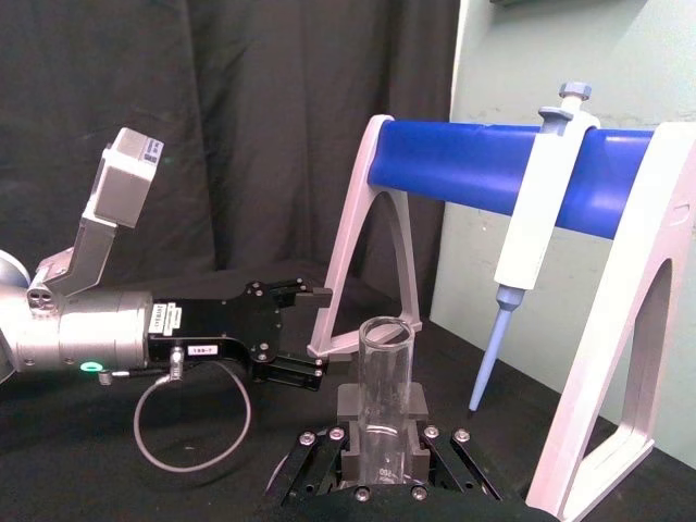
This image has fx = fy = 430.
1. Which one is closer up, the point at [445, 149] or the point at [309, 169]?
point at [445, 149]
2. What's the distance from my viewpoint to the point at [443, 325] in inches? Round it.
42
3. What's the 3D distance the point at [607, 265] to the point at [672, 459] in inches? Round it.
10
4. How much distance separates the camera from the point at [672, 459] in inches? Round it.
15
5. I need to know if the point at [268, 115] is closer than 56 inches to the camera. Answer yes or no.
Yes.
